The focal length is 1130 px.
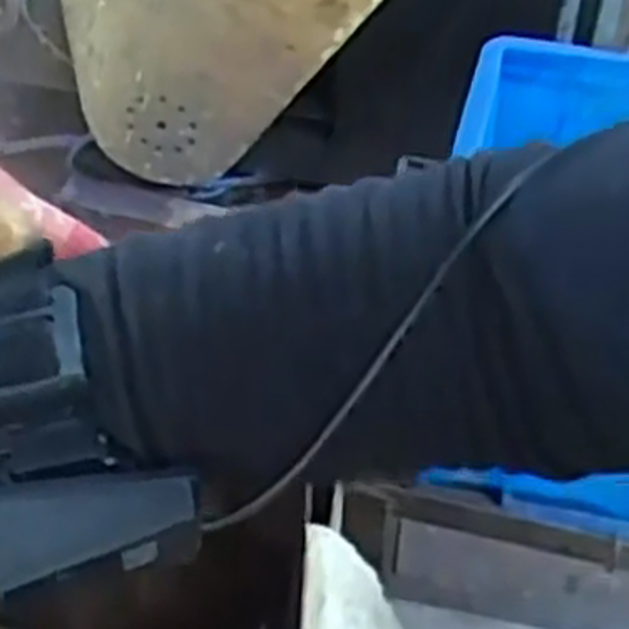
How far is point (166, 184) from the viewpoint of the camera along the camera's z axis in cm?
171.3

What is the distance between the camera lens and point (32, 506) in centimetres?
31.3

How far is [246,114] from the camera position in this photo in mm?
1570

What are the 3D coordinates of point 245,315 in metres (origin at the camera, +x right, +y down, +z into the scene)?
(-0.020, 0.000, 0.315)

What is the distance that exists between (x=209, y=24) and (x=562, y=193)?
1.208 meters

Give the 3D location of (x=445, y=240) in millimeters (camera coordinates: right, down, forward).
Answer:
(35, -21, 309)

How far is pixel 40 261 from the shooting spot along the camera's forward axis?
0.324 m

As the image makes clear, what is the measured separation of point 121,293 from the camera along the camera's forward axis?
1.037ft

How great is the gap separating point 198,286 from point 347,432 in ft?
0.193

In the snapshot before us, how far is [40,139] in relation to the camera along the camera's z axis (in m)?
1.820

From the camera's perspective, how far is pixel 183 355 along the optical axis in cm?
31.7

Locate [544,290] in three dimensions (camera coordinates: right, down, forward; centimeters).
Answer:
(6.0, -0.7, 30.4)

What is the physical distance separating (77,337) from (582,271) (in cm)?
13.8

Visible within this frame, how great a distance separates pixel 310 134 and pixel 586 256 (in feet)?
5.174

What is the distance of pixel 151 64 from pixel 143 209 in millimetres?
363

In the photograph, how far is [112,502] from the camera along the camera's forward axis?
1.027 feet

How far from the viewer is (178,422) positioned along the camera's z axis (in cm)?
32.1

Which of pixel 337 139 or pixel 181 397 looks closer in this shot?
pixel 181 397

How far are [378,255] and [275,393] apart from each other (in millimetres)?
49
